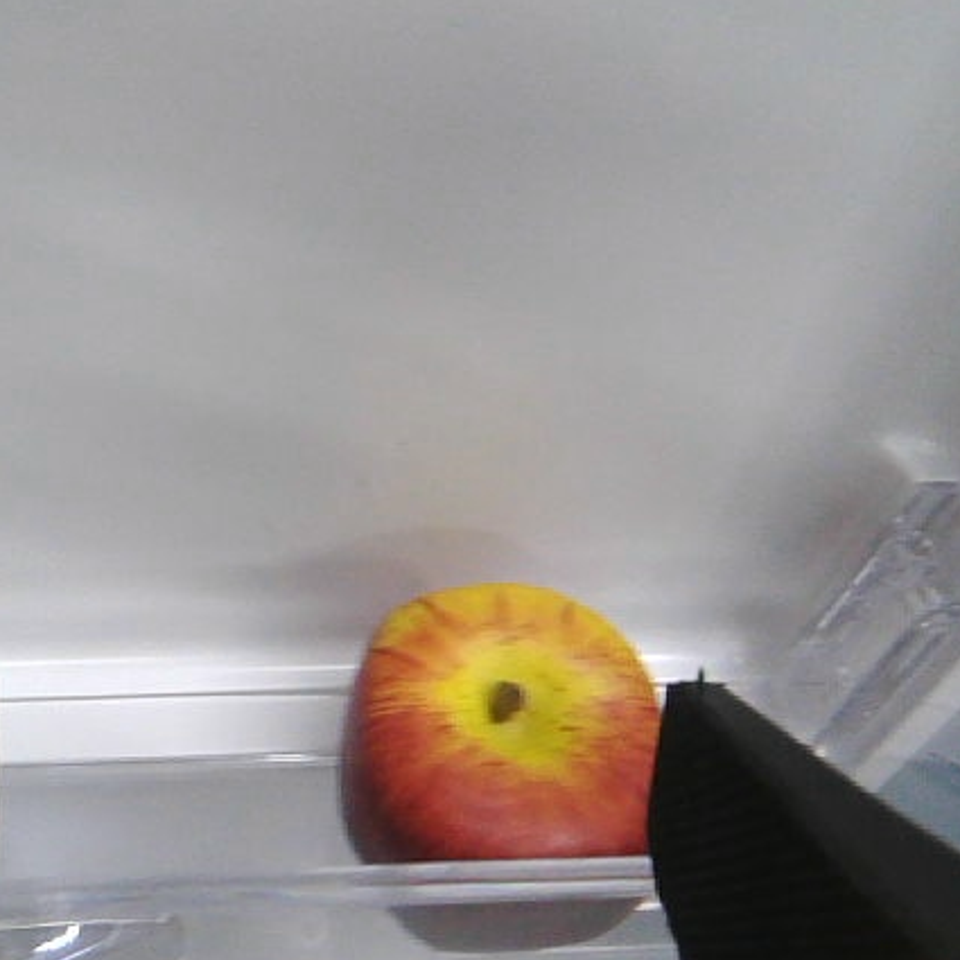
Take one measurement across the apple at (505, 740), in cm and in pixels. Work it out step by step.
Physical size ≈ 5.8 cm
Opposite edges: (501, 583), (508, 856)
Size in pixels = √((508 − 501)² + (856 − 583)²) = 273 px
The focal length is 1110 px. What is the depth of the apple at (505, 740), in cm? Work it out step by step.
Depth = focal length × physical size / size in pixels = 1110 × 5.8 / 273 = 23.6 cm
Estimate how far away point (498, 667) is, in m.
0.228
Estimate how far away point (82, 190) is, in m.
0.186
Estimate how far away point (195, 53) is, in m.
0.169
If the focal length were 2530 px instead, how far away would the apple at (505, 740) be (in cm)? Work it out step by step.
Depth = focal length × physical size / size in pixels = 2530 × 5.8 / 273 = 53.8 cm
